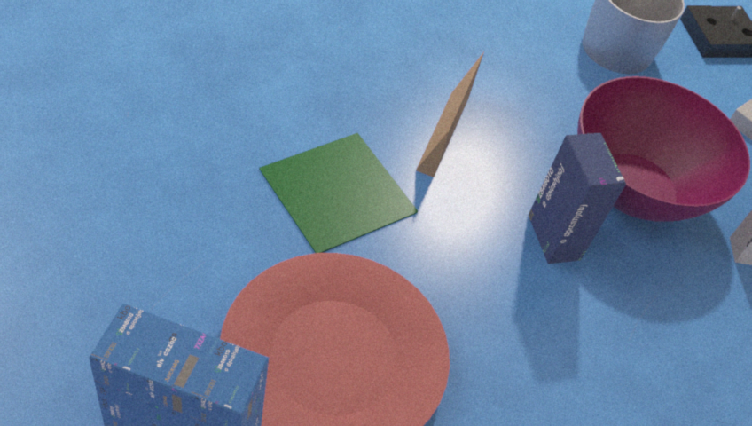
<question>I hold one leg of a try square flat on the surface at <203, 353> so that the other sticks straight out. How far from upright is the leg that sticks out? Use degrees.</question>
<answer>0</answer>
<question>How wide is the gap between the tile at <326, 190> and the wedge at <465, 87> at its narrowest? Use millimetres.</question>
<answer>24</answer>
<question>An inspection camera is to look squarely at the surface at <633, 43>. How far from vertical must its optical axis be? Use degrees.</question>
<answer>88</answer>
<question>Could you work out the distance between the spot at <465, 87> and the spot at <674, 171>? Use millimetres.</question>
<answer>207</answer>
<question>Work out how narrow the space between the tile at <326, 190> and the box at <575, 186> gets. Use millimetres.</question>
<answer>95</answer>
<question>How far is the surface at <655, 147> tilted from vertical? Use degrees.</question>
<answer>42</answer>
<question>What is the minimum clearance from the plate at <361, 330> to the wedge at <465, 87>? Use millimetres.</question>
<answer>116</answer>
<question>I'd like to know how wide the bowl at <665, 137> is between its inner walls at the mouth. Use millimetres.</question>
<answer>142</answer>
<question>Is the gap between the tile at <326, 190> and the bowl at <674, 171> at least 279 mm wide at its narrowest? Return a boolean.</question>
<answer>false</answer>
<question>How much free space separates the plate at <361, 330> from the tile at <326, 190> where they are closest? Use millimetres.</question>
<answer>16</answer>
